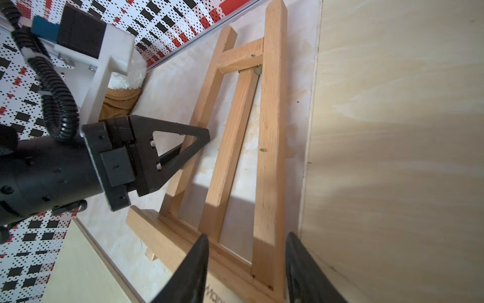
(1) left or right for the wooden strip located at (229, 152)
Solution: Easy: left.
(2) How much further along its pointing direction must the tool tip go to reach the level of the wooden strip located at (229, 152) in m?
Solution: Still 0.09 m.
